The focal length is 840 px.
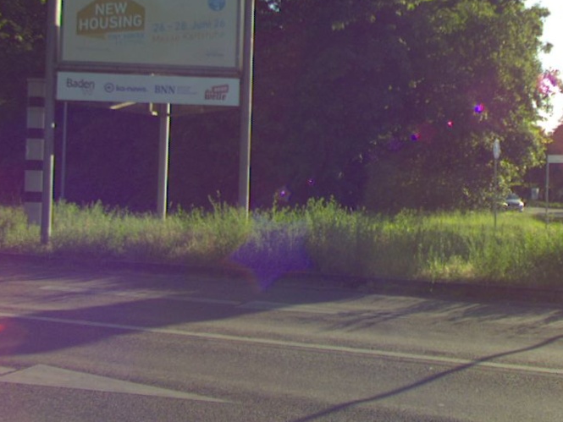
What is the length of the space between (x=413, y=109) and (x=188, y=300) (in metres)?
30.4

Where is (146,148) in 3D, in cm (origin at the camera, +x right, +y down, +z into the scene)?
(-518, -236, 3294)

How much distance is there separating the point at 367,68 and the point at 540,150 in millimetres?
8482

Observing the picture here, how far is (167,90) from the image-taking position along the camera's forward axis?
46.3 ft

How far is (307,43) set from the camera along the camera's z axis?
33.1 metres

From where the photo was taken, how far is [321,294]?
10385 millimetres

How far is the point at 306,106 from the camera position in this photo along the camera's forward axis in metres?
31.5

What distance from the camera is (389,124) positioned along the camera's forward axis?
110 feet

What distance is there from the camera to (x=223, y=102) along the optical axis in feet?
46.4

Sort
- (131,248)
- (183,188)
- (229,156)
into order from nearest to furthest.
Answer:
(131,248)
(229,156)
(183,188)

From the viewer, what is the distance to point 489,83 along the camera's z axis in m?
32.6

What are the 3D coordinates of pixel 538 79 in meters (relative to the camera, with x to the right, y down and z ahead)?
(10.37, -5.11, 33.13)

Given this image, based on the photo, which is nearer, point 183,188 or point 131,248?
point 131,248

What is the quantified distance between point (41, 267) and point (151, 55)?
3769mm

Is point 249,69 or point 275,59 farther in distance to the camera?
point 275,59

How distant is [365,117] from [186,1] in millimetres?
21215

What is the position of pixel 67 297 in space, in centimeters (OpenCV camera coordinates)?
(-251, 98, 1027)

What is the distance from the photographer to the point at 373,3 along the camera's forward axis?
102 ft

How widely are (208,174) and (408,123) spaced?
39.0 feet

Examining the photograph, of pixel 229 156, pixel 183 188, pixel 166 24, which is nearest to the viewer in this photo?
pixel 166 24

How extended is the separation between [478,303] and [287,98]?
24248 mm

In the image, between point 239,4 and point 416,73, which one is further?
point 416,73

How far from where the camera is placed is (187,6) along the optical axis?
14.1 meters
